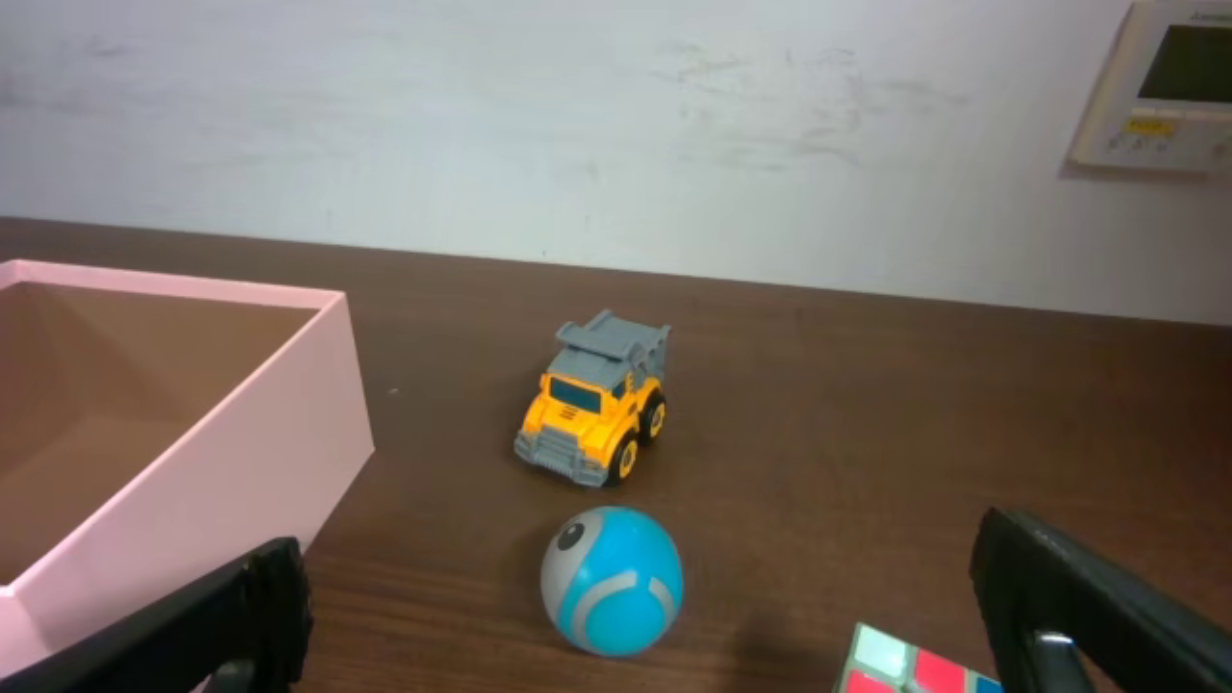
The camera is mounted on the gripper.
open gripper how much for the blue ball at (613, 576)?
Maybe 5.6 cm.
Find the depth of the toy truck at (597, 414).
Somewhere near 33.7 cm.
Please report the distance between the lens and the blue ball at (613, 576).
About 23.7 cm from the camera.
